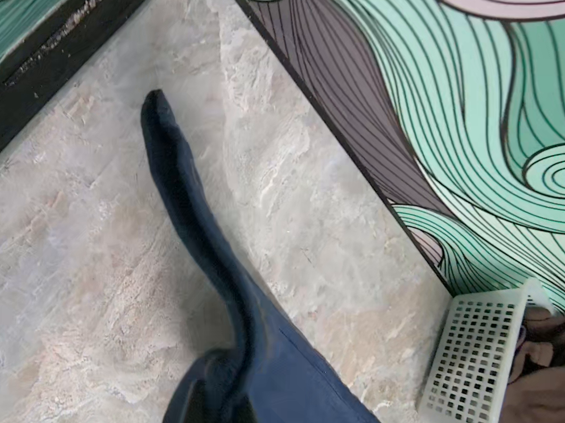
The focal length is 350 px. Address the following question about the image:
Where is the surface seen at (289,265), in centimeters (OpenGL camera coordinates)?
(0.4, -5.5, -39.7)

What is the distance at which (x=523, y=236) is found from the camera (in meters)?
0.506

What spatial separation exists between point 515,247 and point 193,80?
46.2 cm

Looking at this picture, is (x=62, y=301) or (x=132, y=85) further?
(x=132, y=85)

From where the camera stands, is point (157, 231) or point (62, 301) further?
point (157, 231)

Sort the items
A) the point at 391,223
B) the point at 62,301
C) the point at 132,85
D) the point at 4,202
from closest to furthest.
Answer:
the point at 4,202
the point at 62,301
the point at 132,85
the point at 391,223

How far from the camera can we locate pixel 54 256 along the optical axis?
237mm

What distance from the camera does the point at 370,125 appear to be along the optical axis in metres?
0.449

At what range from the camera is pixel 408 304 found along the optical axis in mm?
553

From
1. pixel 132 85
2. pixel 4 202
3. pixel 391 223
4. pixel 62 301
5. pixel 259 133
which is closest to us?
pixel 4 202

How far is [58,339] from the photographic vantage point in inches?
9.48

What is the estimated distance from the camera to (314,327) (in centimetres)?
42.4

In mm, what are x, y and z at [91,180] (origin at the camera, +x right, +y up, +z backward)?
(-152, 23, -254)

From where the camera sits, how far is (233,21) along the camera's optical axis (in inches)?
13.51

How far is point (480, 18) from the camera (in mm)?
314

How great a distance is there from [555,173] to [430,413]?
328 millimetres

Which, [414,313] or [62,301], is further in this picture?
[414,313]

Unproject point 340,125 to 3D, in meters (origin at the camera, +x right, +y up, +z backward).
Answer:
(0.069, 0.104, -0.464)

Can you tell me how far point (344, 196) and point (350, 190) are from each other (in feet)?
0.043

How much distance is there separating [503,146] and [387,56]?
0.149 m

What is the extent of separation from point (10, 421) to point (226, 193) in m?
0.238

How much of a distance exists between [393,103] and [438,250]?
278 mm

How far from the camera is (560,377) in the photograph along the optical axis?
0.578 meters
